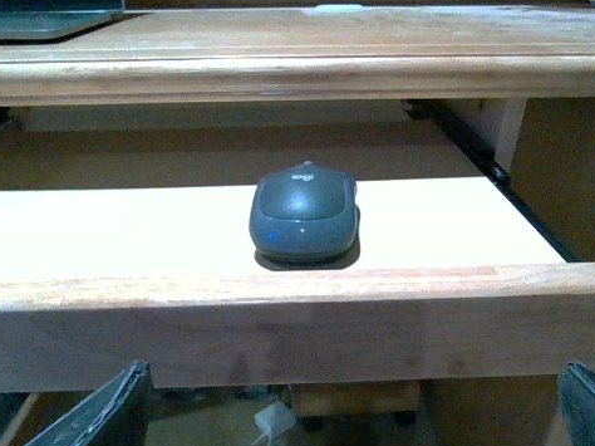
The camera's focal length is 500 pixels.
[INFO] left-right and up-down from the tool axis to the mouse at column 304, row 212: Left by 1.2 centimetres, down by 3.2 centimetres.
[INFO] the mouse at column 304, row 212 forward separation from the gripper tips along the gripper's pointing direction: 15.7 centimetres.
